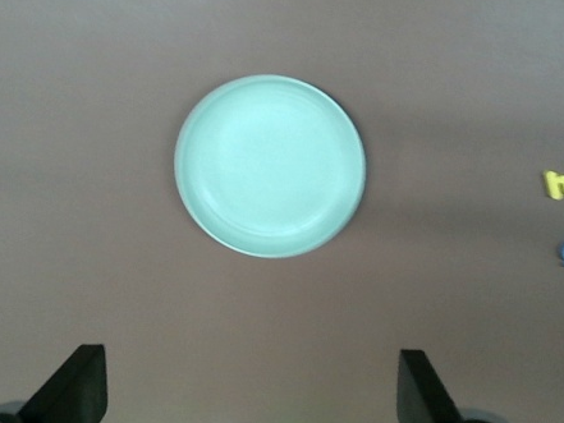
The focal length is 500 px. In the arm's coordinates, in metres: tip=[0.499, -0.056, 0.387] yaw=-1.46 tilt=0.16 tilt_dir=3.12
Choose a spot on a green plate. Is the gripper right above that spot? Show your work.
Green plate: pixel (269, 164)
Spot straight below the gripper: (283, 153)
Offset right in the picture ≈ -0.015 m
Offset up in the picture ≈ -0.012 m
Picture right, in the arm's axes = (cos(yaw), sin(yaw)) = (cos(-1.46), sin(-1.46)) = (0.111, -0.994)
Picture up, in the arm's axes = (-sin(yaw), cos(yaw)) = (0.994, 0.111)
Move = offset right × picture right + offset up × picture up = -0.015 × (0.111, -0.994) + (-0.012) × (0.994, 0.111) = (-0.014, 0.014) m
Goal = tip + move = (0.499, -0.056) + (-0.014, 0.014) = (0.485, -0.042) m
Length of the move = √((-0.014)² + 0.014²) = 0.01980 m
Lined up (within 0.02 m)? 0.01980 < 0.02, so yes
